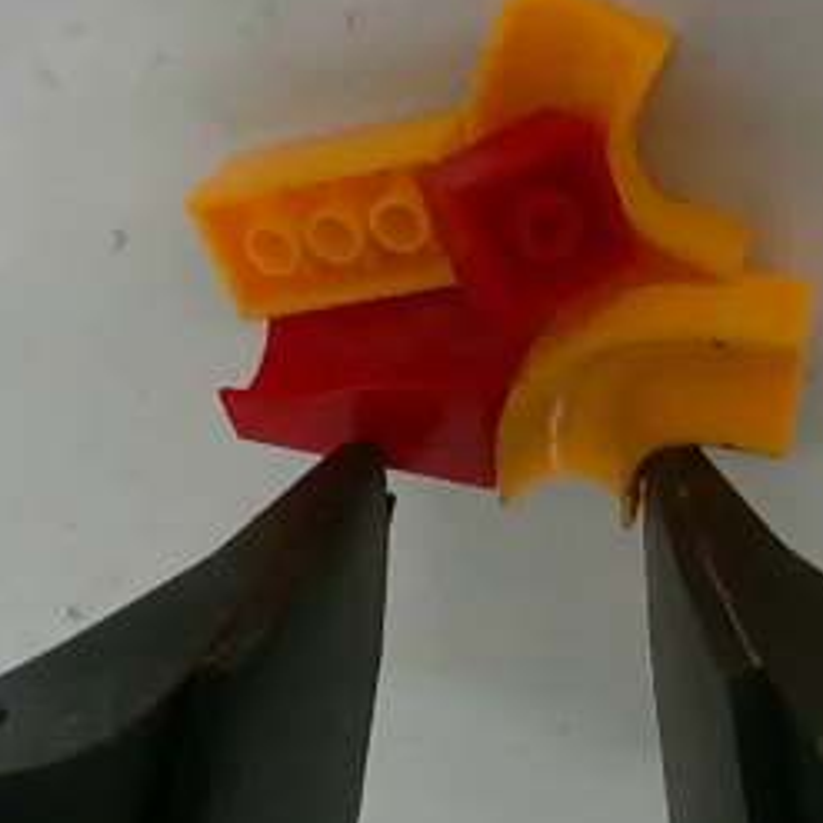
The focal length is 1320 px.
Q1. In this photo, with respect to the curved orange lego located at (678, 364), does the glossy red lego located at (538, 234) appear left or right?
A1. left

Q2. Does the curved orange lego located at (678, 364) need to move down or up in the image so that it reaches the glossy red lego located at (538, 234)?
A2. up

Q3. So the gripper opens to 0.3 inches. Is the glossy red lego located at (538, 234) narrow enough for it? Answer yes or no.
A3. no

